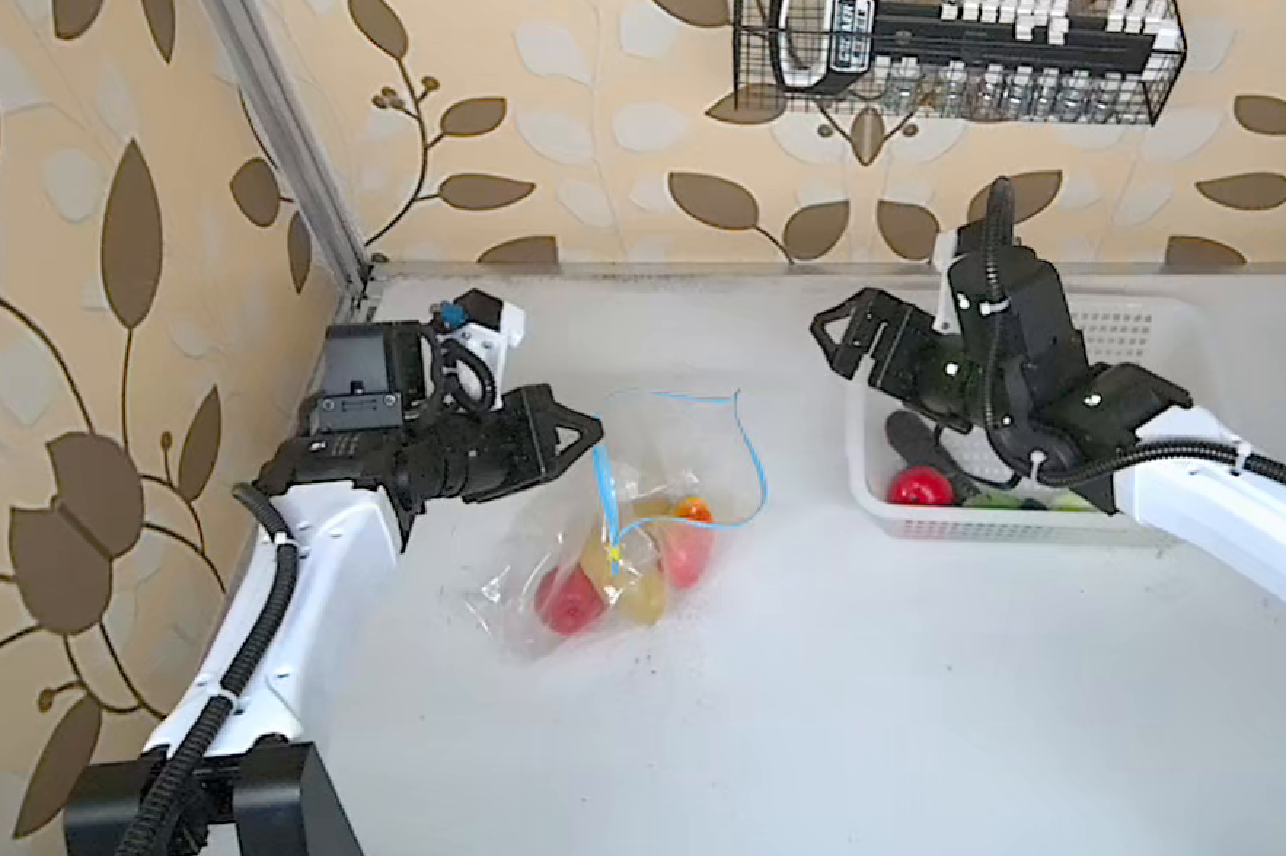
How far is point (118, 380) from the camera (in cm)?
86.3
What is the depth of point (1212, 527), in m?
0.566
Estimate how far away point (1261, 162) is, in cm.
113.4
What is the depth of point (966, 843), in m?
0.836
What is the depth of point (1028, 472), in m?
0.643
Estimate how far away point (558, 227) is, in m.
1.223
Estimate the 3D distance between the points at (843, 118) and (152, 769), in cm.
85.9
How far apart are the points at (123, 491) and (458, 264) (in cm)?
47.0
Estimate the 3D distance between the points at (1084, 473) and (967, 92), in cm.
40.7
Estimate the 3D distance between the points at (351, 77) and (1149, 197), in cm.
84.7
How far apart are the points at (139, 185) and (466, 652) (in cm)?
47.5
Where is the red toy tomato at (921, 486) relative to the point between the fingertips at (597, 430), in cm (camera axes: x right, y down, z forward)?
26.7, 5.7, 12.9
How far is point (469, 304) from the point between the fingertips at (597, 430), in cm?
14.0
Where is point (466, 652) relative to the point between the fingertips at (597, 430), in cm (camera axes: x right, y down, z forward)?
-12.6, 19.3, 7.6
